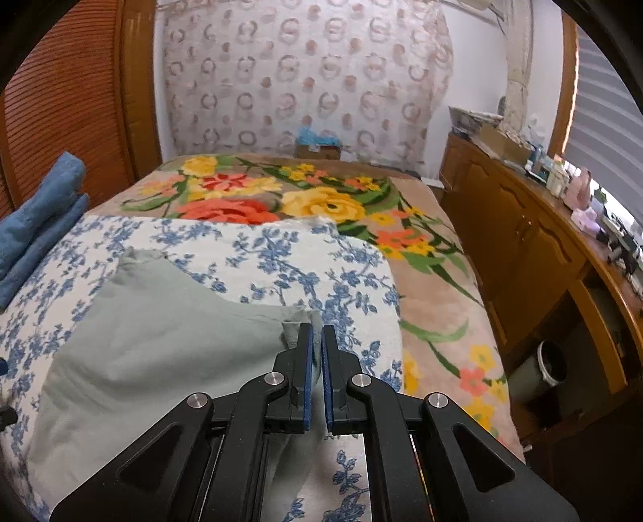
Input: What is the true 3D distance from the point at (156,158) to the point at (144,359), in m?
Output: Approximately 2.317 meters
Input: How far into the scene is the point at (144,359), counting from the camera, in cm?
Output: Approximately 13.5 centimeters
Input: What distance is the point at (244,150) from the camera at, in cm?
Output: Approximately 182.7 centimeters
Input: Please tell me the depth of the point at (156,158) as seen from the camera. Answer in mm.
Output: Approximately 1740 millimeters
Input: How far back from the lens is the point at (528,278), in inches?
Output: Approximately 30.8 inches
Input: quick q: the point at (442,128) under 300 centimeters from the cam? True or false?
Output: True
